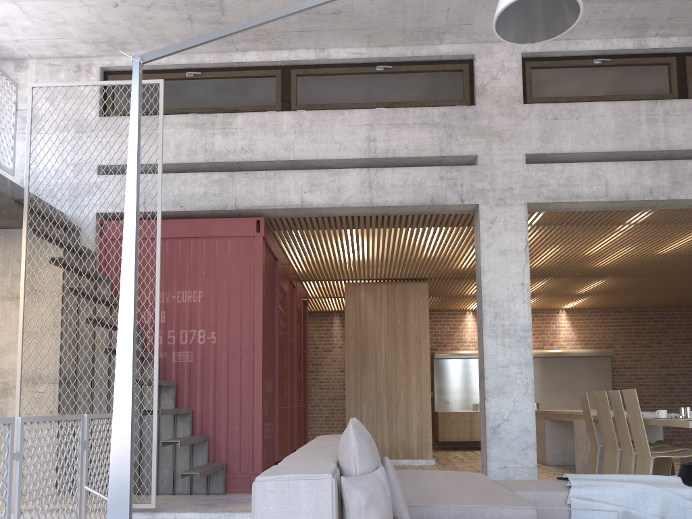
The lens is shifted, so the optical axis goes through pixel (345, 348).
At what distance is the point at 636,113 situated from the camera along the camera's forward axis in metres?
6.57

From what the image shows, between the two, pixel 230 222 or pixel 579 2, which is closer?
pixel 579 2

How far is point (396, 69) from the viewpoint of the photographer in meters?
6.81

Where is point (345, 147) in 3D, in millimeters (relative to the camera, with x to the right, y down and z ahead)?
(-4, -2266, 6677)

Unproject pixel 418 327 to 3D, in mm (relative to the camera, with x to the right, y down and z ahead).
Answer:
(1272, -374, 10377)

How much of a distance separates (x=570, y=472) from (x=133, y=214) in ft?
26.1

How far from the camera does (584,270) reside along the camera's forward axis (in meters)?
9.98

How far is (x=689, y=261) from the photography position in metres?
9.37

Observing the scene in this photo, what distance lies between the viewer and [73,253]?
6.54 meters

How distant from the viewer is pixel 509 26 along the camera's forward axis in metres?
3.11

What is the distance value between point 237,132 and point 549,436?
6.85 m

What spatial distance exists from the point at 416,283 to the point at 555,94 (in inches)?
168

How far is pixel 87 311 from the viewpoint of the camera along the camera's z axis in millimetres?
6631

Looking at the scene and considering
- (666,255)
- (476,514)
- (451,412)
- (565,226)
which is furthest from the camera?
(451,412)

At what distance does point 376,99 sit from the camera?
6.82 meters

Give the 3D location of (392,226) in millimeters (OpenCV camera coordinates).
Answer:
(596, -1549, 7522)

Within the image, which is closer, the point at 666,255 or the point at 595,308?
the point at 666,255

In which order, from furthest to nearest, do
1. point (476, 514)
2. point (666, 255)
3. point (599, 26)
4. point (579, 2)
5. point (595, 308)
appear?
point (595, 308), point (666, 255), point (599, 26), point (476, 514), point (579, 2)

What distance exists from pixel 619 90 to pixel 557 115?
81cm

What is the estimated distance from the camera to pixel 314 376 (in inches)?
565

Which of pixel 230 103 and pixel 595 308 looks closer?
pixel 230 103

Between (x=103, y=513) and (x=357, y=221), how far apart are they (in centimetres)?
424

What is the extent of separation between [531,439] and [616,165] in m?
3.15
